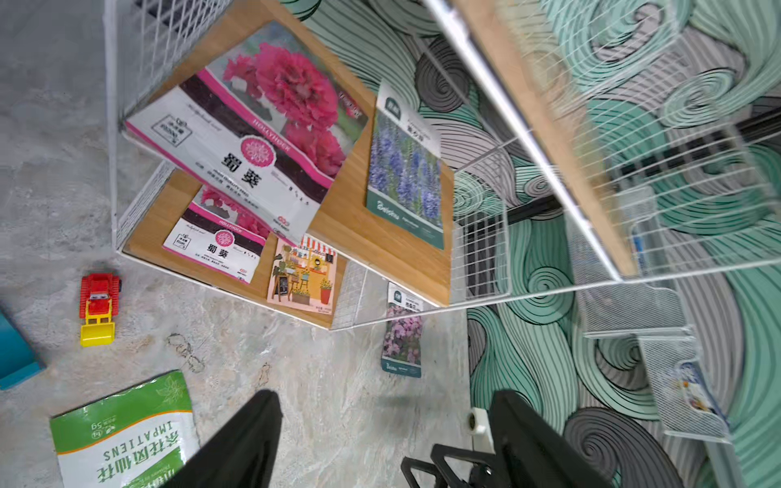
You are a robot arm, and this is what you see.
In the direction the fingers point, how far is the red-yellow toy vehicle seen at (101, 285) ahead of the jaws? Answer: Roughly 18.1 centimeters
What's the horizontal offset of the red-yellow toy vehicle seen at (101, 285) from the tool tip in this view? Answer: Left 30.2 centimeters
